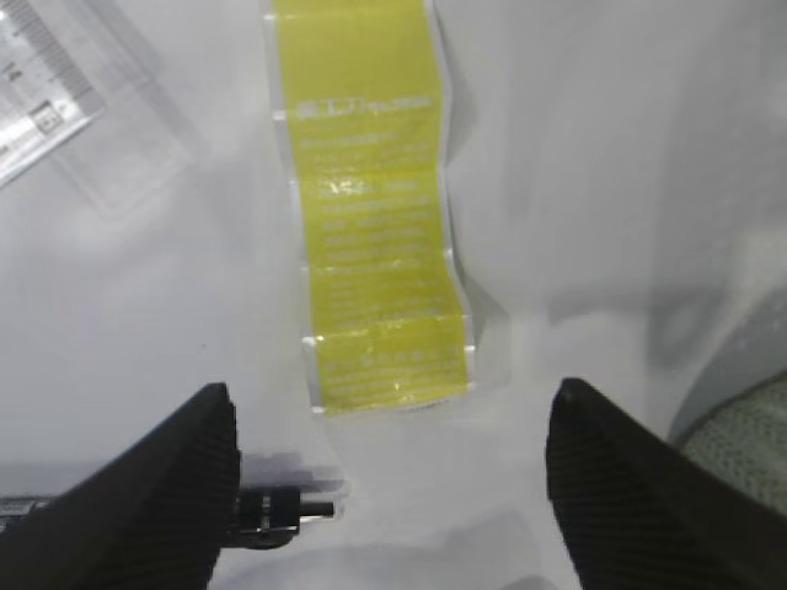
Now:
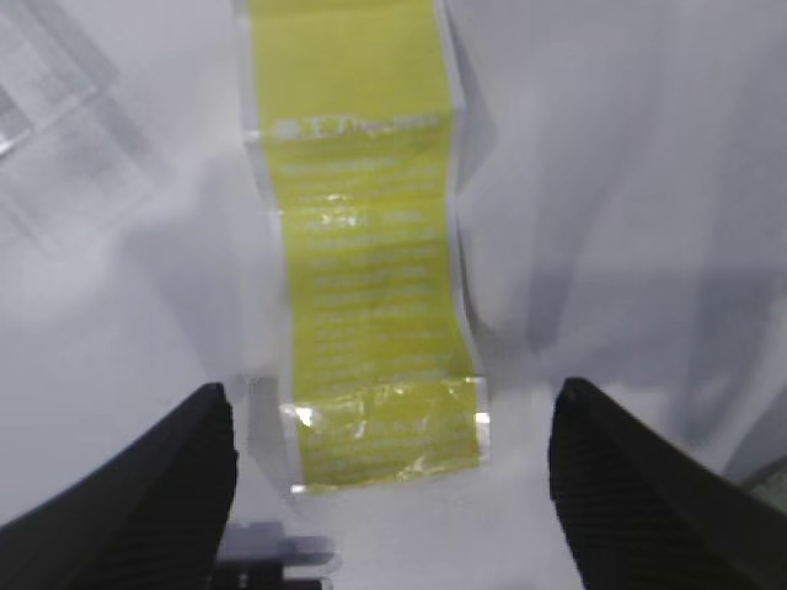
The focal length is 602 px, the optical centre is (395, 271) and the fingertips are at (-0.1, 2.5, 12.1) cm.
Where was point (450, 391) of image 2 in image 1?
[442, 326]
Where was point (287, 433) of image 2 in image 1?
[308, 361]
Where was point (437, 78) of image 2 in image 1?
[428, 66]
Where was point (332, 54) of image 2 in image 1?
[343, 46]
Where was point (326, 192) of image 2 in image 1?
[338, 163]
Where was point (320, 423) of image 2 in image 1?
[334, 353]
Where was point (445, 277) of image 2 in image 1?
[437, 237]
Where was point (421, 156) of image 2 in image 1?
[416, 133]
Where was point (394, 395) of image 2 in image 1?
[395, 330]
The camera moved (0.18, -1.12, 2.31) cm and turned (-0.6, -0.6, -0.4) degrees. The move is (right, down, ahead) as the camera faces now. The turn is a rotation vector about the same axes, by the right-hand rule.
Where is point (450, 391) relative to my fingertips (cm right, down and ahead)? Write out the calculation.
Same point in image 1: (442, 326)
Lens distortion: small
Without the rotation = (442, 326) rotated by (0.6, 0.6, 0.4) degrees = (448, 320)
Disparity in y = 320 - 391 = -71 px
Pixels from centre = 320 - 271 = 49 px
Depth = (focal length × move down - pixels from centre × move ahead) / disparity = (602 × (-1.12) - 49 × 2.31) / (-71) = (-674.24 - 113.19) / (-71) = -787.43 / (-71) = 11.1 cm
Right of the camera = (x - centre x) × depth / focal length = (450 - 395) × 11.1 / 602 = 1.0 cm
Down from the camera = (y - centre y) × depth / focal length = (391 - 271) × 11.1 / 602 = 2.2 cm
From the fingertips = (right, down, depth) - fingertips = (1.0, 2.2, 11.1) - (-0.1, 2.5, 12.1) = (1.1, -0.3, -1.0) cm
Is that point where the fingertips would close? yes
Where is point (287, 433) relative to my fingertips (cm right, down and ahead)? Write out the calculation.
Same point in image 1: (308, 361)
Lens distortion: small
Without the rotation = (308, 361) rotated by (0.6, 0.6, 0.4) degrees = (314, 354)
Disparity in y = 354 - 433 = -79 px
Pixels from centre = 354 - 271 = 83 px
Depth = (focal length × move down - pixels from centre × move ahead) / disparity = (602 × (-1.12) - 83 × 2.31) / (-79) = (-674.24 - 191.73) / (-79) = -865.97 / (-79) = 11.0 cm
Right of the camera = (x - centre x) × depth / focal length = (287 - 395) × 11.0 / 602 = -2.0 cm
Down from the camera = (y - centre y) × depth / focal length = (433 - 271) × 11.0 / 602 = 3.0 cm
From the fingertips = (right, down, depth) - fingertips = (-2.0, 3.0, 11.0) - (-0.1, 2.5, 12.1) = (-1.9, 0.5, -1.1) cm
Is that point where the fingertips would close? yes
